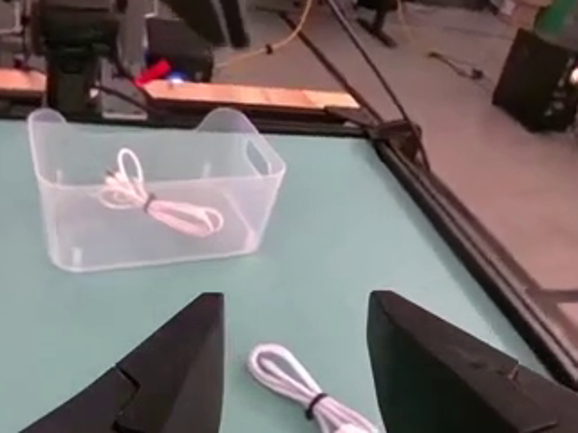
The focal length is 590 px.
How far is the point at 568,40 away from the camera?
3285 mm

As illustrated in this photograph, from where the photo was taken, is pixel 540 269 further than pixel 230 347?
Yes

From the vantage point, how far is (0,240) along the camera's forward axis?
453 millimetres

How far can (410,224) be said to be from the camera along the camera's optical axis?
59.5 centimetres

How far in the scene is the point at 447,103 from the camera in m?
3.461

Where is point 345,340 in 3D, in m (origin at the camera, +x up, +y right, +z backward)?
(-0.091, 0.041, -0.435)

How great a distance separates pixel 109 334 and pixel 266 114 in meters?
0.425

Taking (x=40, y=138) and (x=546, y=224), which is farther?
(x=546, y=224)

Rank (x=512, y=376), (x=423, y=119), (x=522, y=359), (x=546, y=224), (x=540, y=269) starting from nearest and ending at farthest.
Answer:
(x=512, y=376) < (x=522, y=359) < (x=540, y=269) < (x=546, y=224) < (x=423, y=119)

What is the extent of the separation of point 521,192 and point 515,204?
144 mm

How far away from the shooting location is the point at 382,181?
26.19 inches

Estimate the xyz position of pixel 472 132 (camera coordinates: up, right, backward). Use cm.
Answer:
(43.7, 94.8, -313.7)

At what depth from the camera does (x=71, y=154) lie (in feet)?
1.739

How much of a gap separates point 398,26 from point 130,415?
5025 millimetres

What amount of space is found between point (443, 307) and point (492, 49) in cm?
465.7

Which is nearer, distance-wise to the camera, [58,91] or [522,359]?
[522,359]

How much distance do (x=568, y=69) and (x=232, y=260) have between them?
3.161m

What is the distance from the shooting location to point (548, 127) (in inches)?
129.95

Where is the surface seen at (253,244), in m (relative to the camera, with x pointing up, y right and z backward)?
(-0.024, -0.031, -0.500)

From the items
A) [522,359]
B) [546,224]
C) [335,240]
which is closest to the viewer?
[522,359]

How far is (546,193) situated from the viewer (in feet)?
8.741

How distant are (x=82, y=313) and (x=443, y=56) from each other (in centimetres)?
425.4

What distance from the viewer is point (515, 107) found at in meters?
3.403
